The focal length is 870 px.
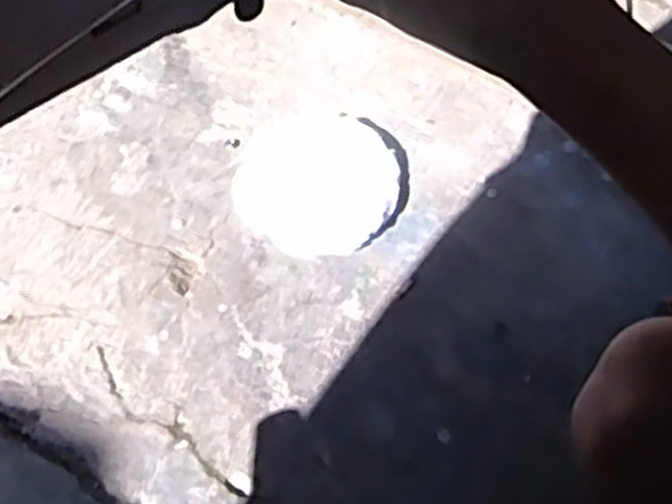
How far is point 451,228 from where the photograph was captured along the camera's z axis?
866mm

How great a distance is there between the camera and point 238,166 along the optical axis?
2.993 feet

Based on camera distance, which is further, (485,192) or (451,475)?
(485,192)

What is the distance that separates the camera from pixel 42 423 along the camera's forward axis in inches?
31.25

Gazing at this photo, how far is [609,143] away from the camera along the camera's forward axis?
0.361 metres

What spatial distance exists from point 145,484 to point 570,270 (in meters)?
0.444

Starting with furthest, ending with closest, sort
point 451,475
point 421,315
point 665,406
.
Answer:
point 421,315 → point 451,475 → point 665,406

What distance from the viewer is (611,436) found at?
0.427 metres

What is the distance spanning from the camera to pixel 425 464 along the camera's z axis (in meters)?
0.748

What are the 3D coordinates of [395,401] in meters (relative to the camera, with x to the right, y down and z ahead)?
(0.053, 0.134, 0.779)

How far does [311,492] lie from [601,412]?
0.373m

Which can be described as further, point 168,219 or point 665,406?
point 168,219

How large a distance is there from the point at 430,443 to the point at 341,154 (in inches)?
12.15

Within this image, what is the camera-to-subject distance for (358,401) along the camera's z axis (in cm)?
78.3

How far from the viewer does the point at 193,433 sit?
774mm

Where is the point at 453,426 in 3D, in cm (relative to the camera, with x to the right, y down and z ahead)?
(10.3, 15.3, 76.2)

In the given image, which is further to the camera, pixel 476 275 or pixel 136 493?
pixel 476 275

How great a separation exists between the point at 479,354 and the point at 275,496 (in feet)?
0.730

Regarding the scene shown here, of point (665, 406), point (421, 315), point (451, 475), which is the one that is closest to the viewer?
point (665, 406)

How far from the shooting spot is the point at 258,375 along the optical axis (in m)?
0.798

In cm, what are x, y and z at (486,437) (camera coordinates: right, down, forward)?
(13.1, 16.2, 75.5)

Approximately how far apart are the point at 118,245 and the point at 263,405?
223 mm

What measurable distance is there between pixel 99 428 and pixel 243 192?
26.9 cm
